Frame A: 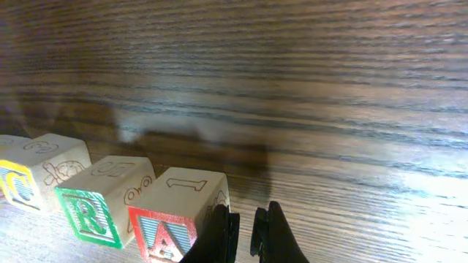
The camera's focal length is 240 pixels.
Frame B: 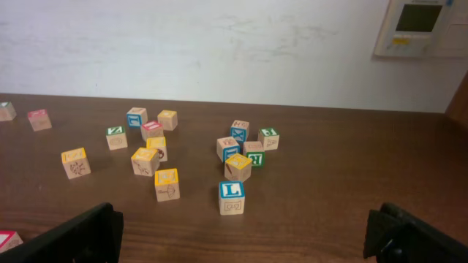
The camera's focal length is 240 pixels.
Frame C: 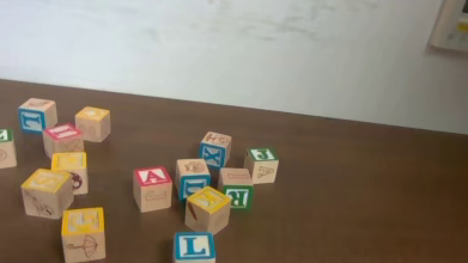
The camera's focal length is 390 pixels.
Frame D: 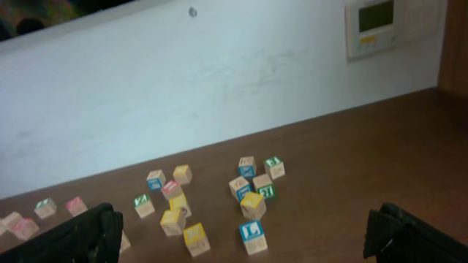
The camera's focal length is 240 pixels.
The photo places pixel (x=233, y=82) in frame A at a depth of 9.0 centimeters.
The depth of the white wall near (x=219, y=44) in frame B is 57.3 centimeters.
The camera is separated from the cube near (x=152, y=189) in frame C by 36.9 centimeters.
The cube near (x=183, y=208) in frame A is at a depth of 8.7 centimeters.
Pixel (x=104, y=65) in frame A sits 10.9 centimeters from the camera.
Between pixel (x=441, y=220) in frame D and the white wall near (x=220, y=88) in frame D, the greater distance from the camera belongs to the white wall near (x=220, y=88) in frame D.
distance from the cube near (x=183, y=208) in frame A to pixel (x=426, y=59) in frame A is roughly 9.1 centimeters
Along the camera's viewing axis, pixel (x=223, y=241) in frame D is 38.3 centimeters out.
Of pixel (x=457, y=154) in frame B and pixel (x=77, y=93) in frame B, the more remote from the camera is pixel (x=77, y=93) in frame B.
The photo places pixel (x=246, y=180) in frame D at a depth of 45.5 centimeters.
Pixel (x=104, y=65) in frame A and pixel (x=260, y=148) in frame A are 8.1 centimeters apart.
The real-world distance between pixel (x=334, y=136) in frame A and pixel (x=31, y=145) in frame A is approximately 14.9 centimeters.
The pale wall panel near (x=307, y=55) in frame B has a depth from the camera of 58.1 centimeters.
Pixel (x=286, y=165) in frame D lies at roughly 51.7 centimeters from the camera.
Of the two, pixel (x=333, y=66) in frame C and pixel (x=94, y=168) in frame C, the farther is pixel (x=333, y=66) in frame C.
